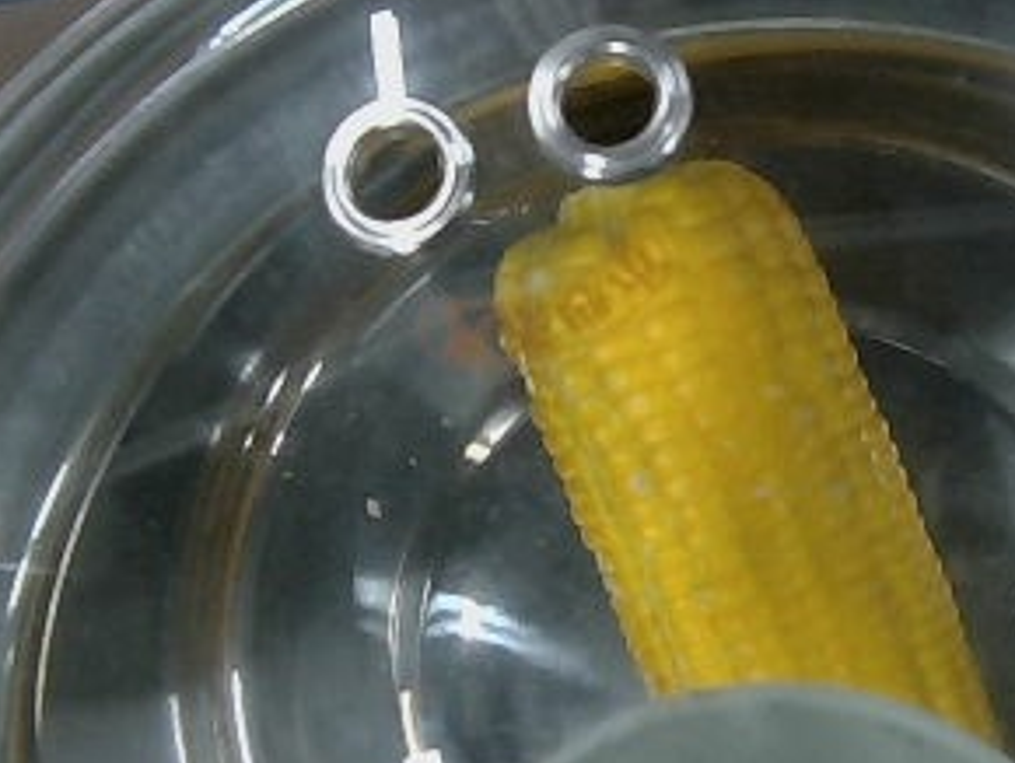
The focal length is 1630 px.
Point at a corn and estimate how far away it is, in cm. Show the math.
Location: (719, 439)
Opposite edges: (593, 545), (885, 426)
Size in the image = √((885 − 593)² + (545 − 426)²) = 315 px
True size ≈ 4.7 cm
Distance from the camera = focal length × true size ÷ size in the image = 1630 × 4.7 ÷ 315 = 24.3 cm
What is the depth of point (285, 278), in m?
0.217
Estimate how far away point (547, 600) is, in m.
0.292
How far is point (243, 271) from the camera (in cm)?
21.0
